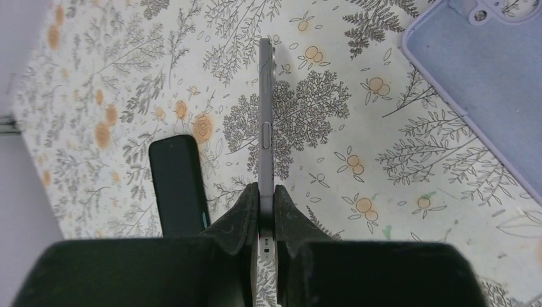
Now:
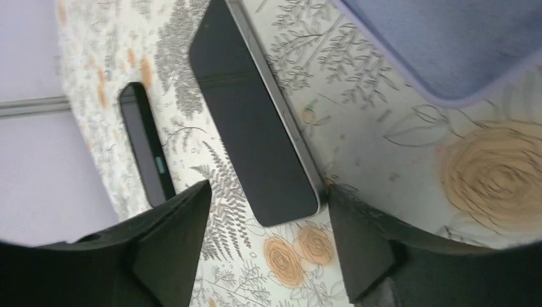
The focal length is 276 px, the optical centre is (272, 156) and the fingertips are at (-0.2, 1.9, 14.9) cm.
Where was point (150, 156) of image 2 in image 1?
[193, 211]
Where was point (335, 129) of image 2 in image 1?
[450, 215]
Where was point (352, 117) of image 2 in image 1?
[468, 209]
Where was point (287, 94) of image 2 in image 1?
[404, 183]
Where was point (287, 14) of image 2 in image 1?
[417, 127]
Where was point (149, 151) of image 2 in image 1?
[193, 206]
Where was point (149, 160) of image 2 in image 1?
[187, 216]
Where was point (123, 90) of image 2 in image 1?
[158, 139]
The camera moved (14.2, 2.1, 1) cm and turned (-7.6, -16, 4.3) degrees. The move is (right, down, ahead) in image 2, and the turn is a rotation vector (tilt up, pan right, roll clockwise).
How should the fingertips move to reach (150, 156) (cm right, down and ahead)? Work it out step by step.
Same point in image 1: (193, 211)
Lens distortion: small
With the camera's turn undone = (193, 211) rotated by (7.6, 16, -4.3) degrees = (276, 175)
Parallax in x = 276 - 150 = 126 px
Pixels from centre = 276 - 272 = 4 px
Depth = (focal length * move right - pixels from centre * move ahead) / parallax = (276 * 14.2 - 4 * 1) / 126 = (3919.2 - 4) / 126 = 3915.2 / 126 = 31.1 cm
Right of the camera = (x - centre x) * depth / focal length = (150 - 272) * 31.1 / 276 = -13.7 cm
Down from the camera = (y - centre y) * depth / focal length = (156 - 156) * 31.1 / 276 = 0.0 cm
From the fingertips = (right, down, depth) - fingertips = (-13.7, 0.0, 31.1) - (-0.2, 1.9, 14.9) = (-13.5, -1.9, 16.2) cm
Would closing now pinch that exact spot? no
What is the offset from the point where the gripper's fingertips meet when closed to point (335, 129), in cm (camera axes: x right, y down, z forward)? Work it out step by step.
Same point in image 1: (450, 215)
Lens distortion: small
With the camera's turn undone = (450, 215) rotated by (7.6, 16, -4.3) degrees = (586, 168)
Parallax in x = 586 - 335 = 251 px
Pixels from centre = 586 - 272 = 314 px
Depth = (focal length * move right - pixels from centre * move ahead) / parallax = (276 * 14.2 - 314 * 1) / 251 = (3919.2 - 314) / 251 = 3605.2 / 251 = 14.4 cm
Right of the camera = (x - centre x) * depth / focal length = (335 - 272) * 14.4 / 276 = 3.3 cm
Down from the camera = (y - centre y) * depth / focal length = (129 - 156) * 14.4 / 276 = -1.4 cm
From the fingertips = (right, down, depth) - fingertips = (3.3, -1.4, 14.4) - (-0.2, 1.9, 14.9) = (3.5, -3.3, -0.5) cm
Would closing now pinch that exact spot? no
